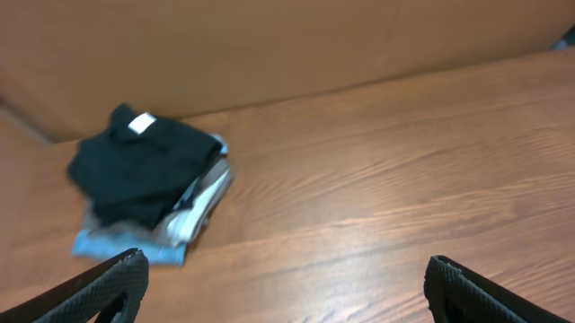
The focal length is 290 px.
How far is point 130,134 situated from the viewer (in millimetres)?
511

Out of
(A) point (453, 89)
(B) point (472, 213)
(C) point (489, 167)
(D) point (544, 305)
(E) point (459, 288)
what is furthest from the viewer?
(A) point (453, 89)

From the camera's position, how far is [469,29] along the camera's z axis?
2.424 feet

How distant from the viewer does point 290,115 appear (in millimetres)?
785

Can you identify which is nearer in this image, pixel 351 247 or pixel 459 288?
pixel 459 288

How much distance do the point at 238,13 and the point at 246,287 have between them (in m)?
0.529

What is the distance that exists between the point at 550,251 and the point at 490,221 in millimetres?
111

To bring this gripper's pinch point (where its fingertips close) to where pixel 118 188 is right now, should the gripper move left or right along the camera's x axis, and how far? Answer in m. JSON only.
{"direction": "left", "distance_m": 0.273}

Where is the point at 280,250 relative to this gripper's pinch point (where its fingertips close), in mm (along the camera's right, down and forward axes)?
(-15, 145, 494)

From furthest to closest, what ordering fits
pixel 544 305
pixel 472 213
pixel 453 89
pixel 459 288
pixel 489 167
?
pixel 453 89
pixel 489 167
pixel 472 213
pixel 544 305
pixel 459 288

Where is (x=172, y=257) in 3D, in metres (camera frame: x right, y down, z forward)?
(-0.223, 0.181, 0.555)

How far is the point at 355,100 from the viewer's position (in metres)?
0.803

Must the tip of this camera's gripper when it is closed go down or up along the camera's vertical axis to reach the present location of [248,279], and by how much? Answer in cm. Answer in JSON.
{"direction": "down", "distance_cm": 19.2}

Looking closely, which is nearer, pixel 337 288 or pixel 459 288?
pixel 459 288

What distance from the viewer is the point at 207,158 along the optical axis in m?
0.578

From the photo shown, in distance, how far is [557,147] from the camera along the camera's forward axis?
2.269 feet

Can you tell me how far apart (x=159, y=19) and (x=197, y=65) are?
12.4 cm

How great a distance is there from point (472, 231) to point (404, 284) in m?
0.188

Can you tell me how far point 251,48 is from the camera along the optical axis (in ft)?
2.106

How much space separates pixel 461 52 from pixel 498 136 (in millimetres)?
265

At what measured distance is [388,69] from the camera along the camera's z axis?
804 millimetres

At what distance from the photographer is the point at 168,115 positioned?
2.546ft

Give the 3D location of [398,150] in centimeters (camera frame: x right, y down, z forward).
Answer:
(26.6, -3.0, 70.8)

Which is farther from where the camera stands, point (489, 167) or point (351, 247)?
point (489, 167)

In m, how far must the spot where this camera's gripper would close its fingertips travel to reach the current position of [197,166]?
0.460

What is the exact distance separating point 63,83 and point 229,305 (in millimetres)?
583

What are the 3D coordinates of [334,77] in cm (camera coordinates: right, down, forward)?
(12.3, -22.8, 78.3)
